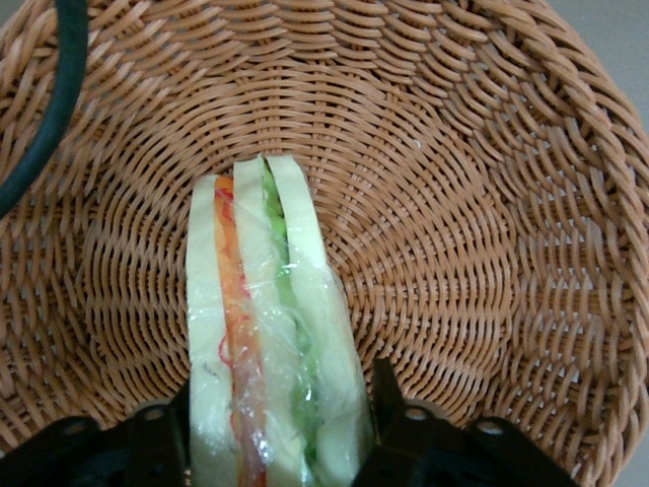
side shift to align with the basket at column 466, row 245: 3.1 in right.
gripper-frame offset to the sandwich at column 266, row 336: 0.3 in left, 1.2 in up, 1.4 in back.
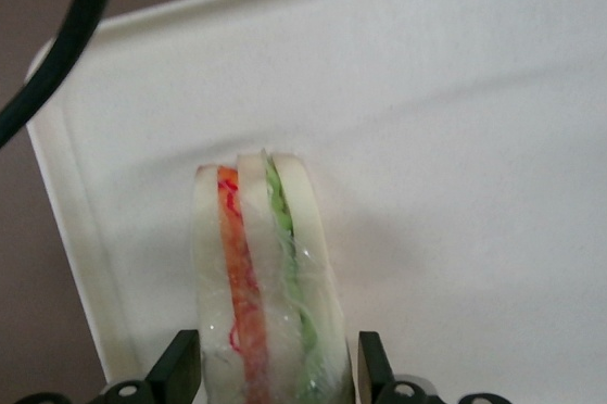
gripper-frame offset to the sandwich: 0.1 in left, 0.8 in up, 0.5 in back.
